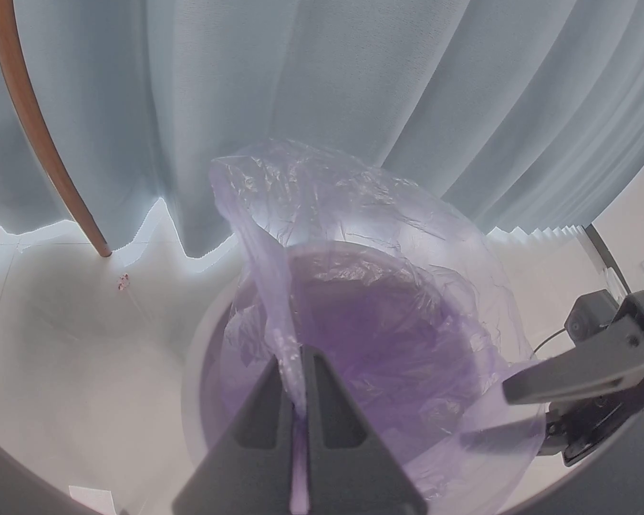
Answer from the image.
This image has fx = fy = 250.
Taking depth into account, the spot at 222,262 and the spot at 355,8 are 42.2 cm apart.
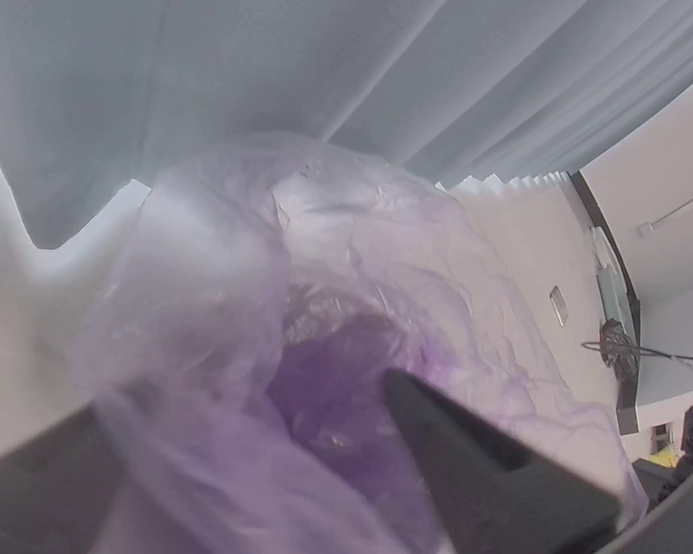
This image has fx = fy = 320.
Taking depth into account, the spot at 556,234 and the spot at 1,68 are 161.2 cm apart.
